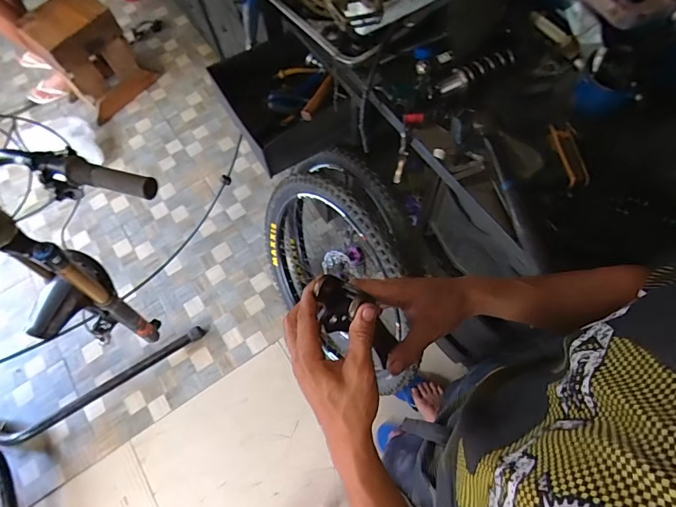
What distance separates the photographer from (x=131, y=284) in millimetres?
1596

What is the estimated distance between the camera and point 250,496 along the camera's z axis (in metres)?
1.295

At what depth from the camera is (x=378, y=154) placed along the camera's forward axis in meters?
1.029

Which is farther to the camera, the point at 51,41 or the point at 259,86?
the point at 51,41

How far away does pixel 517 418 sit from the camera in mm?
375

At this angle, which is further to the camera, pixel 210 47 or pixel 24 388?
pixel 210 47

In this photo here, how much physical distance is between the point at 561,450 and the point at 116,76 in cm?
234.8

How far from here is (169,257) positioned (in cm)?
159.7

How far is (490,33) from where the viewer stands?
0.837 m

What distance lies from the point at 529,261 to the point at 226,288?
1.201m

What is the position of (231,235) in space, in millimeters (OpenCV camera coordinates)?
(-438, -73, 1669)

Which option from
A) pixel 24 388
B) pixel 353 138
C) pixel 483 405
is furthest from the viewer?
pixel 24 388

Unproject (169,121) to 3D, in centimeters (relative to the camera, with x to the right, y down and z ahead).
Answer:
(-80.9, -63.1, 194.5)

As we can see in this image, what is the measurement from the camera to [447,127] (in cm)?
76.8

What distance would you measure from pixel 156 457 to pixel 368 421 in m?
1.288

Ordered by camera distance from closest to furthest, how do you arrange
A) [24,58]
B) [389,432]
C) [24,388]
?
1. [389,432]
2. [24,388]
3. [24,58]

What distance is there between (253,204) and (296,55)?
0.752 meters

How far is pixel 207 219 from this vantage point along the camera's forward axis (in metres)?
1.691

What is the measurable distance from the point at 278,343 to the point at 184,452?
1.526ft

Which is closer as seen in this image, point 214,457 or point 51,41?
point 214,457

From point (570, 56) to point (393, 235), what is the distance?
496mm

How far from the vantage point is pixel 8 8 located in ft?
5.443

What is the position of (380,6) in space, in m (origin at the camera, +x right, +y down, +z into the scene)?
(0.073, -0.420, 0.690)
